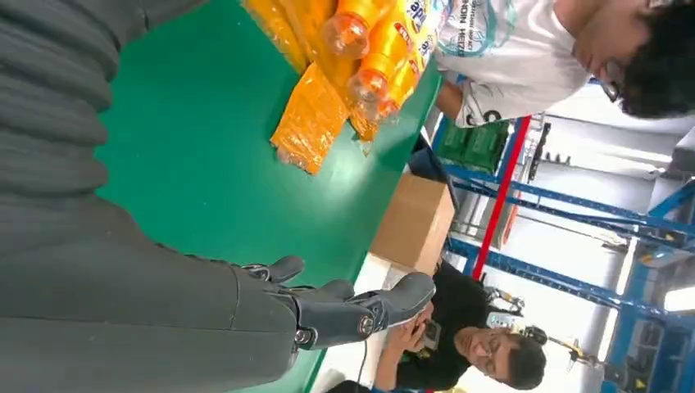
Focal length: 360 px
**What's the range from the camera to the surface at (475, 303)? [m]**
Roughly 1.488 m.

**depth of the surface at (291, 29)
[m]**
Roughly 0.427 m.

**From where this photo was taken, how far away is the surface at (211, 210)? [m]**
Roughly 0.399 m.

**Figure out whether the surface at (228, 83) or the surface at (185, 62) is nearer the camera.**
The surface at (185, 62).

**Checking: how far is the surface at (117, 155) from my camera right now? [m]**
Roughly 0.294 m.

